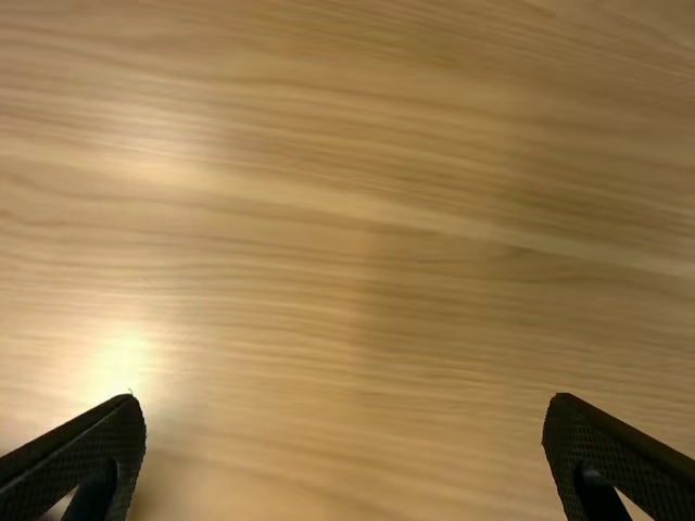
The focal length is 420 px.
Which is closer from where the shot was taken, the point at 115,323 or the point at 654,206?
the point at 115,323

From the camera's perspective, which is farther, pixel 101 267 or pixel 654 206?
pixel 654 206

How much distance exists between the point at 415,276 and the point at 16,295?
8.69 inches

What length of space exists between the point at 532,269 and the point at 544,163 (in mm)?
65

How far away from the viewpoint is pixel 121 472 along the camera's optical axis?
3.38 inches

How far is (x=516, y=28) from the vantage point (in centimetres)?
25.7

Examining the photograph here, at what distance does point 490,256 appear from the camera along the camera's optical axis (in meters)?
0.247

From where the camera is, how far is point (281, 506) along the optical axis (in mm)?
230

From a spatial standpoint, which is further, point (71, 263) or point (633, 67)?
point (633, 67)

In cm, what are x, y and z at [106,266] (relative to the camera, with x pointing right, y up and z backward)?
(-12.9, -0.2, -23.2)

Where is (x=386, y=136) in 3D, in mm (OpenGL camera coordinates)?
(27, 74, -247)

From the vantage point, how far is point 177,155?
0.783 feet

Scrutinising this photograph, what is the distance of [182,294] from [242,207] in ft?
0.193

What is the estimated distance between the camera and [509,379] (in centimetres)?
24.3

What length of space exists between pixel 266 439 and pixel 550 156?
0.234m

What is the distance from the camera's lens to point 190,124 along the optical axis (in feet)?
0.788

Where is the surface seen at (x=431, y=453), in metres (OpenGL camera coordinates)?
(0.051, -0.108, -0.237)

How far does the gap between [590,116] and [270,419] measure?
0.262 m

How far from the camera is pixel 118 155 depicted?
0.776 feet

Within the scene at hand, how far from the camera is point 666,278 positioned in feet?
0.833

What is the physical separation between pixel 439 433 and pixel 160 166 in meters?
0.219
